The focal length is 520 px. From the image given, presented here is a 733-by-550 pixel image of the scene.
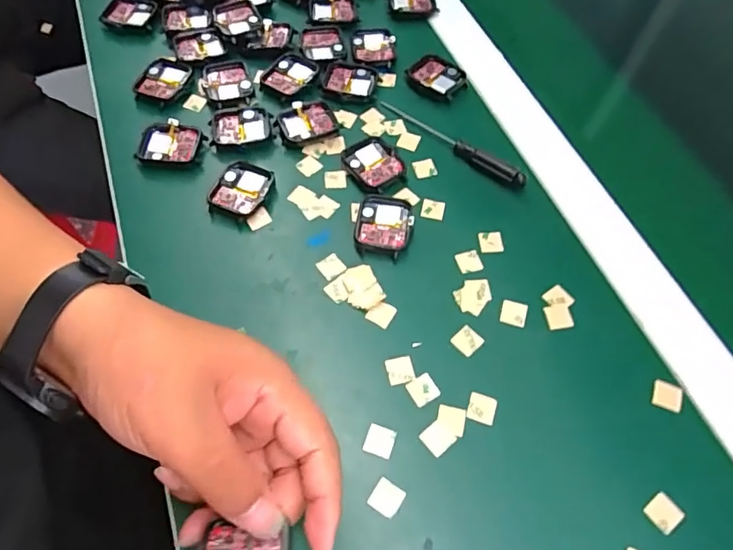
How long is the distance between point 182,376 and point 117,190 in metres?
0.223

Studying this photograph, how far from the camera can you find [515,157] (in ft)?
1.293

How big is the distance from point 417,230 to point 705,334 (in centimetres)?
19.2

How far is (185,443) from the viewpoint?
0.204 metres

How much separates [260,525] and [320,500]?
0.026 metres

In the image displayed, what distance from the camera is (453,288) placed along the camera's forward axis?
13.34 inches

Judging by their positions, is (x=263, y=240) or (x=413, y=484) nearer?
(x=413, y=484)

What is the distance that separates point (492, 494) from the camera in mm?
278

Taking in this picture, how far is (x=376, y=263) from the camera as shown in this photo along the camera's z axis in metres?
0.346

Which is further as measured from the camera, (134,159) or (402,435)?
(134,159)

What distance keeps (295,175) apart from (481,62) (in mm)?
205

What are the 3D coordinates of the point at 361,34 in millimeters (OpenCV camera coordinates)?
(-4, -210, 449)

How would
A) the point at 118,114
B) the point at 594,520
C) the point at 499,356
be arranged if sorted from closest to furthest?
the point at 594,520, the point at 499,356, the point at 118,114

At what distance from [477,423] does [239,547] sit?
0.479 ft

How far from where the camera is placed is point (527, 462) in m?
0.286

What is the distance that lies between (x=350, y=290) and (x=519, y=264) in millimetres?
117

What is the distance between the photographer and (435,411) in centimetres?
29.8

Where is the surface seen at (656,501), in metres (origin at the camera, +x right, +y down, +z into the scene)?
(0.156, 0.122, 0.277)

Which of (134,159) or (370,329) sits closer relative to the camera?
(370,329)

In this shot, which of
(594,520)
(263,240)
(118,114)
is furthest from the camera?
(118,114)

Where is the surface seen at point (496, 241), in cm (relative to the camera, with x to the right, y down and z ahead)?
(9.0, -2.3, 35.8)

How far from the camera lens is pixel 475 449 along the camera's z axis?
289mm

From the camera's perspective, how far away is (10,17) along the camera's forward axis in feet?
2.561
